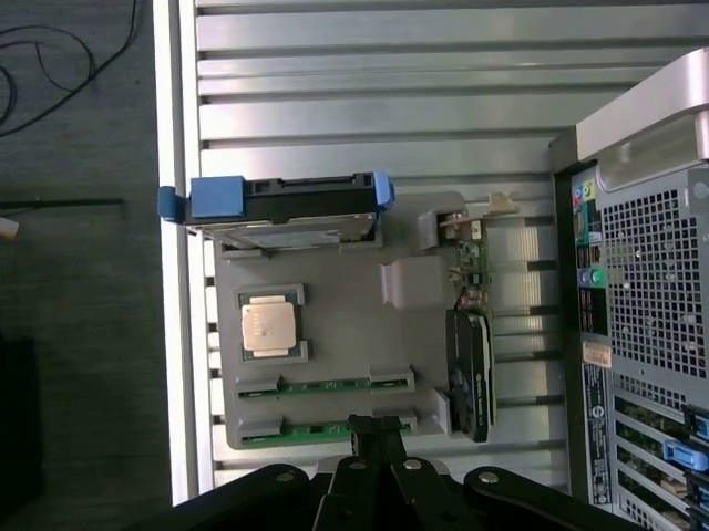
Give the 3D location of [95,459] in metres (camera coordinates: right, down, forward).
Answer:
(-0.703, 0.516, 1.176)

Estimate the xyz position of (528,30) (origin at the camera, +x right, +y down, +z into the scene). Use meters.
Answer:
(0.159, -0.218, 0.391)

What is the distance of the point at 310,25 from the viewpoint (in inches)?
15.20

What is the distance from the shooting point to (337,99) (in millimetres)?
385

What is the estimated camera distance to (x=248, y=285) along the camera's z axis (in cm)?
36.8

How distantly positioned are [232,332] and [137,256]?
97.2cm

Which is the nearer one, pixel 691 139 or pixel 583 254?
pixel 691 139

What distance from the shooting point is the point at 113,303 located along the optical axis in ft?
3.918

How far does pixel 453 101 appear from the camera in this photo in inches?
15.26

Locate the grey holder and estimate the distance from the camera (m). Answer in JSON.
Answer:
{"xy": [342, 293], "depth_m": 0.372}

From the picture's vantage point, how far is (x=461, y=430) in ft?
1.078

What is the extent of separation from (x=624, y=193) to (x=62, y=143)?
1.394 m

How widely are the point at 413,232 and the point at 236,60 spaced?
0.219 metres

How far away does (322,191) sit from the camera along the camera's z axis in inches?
8.91

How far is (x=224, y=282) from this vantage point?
37.1cm

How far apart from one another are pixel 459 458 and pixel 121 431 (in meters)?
1.115

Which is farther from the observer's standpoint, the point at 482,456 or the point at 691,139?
the point at 482,456

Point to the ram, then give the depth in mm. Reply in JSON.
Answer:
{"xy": [309, 428], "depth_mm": 359}

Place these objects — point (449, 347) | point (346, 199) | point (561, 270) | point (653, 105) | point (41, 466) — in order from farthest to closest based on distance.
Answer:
1. point (41, 466)
2. point (561, 270)
3. point (449, 347)
4. point (653, 105)
5. point (346, 199)
